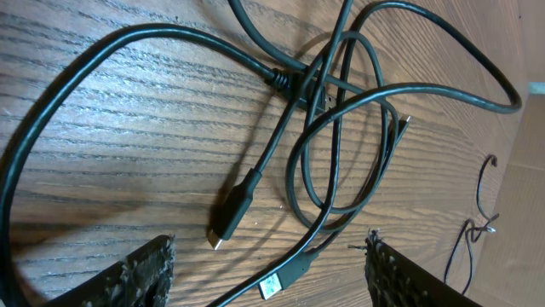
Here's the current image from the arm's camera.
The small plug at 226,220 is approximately 1.1 centimeters in width.
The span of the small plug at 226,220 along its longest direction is 4.1 centimeters.
